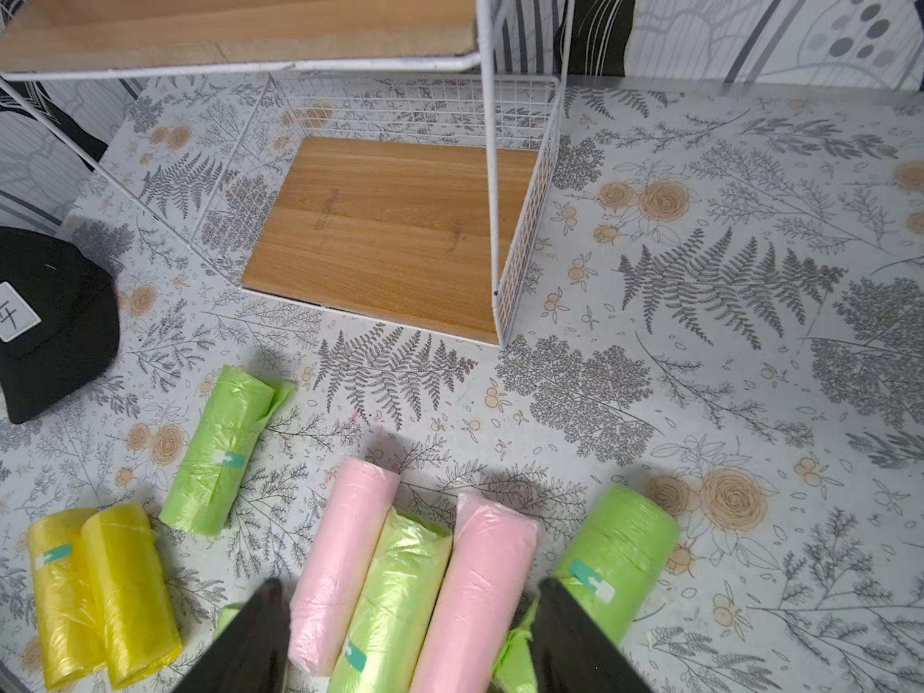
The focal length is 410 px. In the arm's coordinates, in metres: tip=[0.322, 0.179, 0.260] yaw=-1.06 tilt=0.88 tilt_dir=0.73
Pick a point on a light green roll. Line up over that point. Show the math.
Light green roll: at (613, 563)
Going straight down, the gripper lands at: (486, 566)
Offset right in the image ~ 0.078 m
Offset up in the image ~ 0.003 m
Image right, in the arm's axes = (cos(yaw), sin(yaw)) = (cos(-1.06), sin(-1.06)) = (0.489, -0.872)
Image up, in the arm's axes = (-sin(yaw), cos(yaw)) = (0.872, 0.489)
Move = offset right * image right + offset up * image up = 0.078 * (0.489, -0.872) + 0.003 * (0.872, 0.489) = (0.041, -0.067) m
Goal = tip + move = (0.322, 0.179) + (0.041, -0.067) = (0.363, 0.112) m
Length of the move = sqrt(0.041**2 + (-0.067)**2) = 0.079 m
Lined up to begin with (within 0.02 m)? 0.079 >= 0.02, so no
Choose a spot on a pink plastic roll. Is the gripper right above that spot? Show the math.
Pink plastic roll: at (360, 499)
Going straight down, the gripper lands at: (486, 566)
Offset right in the image ~ -0.092 m
Offset up in the image ~ 0.041 m
Image right, in the arm's axes = (cos(yaw), sin(yaw)) = (cos(-1.06), sin(-1.06)) = (0.489, -0.872)
Image up, in the arm's axes = (-sin(yaw), cos(yaw)) = (0.872, 0.489)
Move = offset right * image right + offset up * image up = -0.092 * (0.489, -0.872) + 0.041 * (0.872, 0.489) = (-0.009, 0.100) m
Goal = tip + move = (0.322, 0.179) + (-0.009, 0.100) = (0.313, 0.279) m
Length of the move = sqrt((-0.009)**2 + 0.100**2) = 0.100 m
Lined up (within 0.02 m)? 0.100 >= 0.02, so no
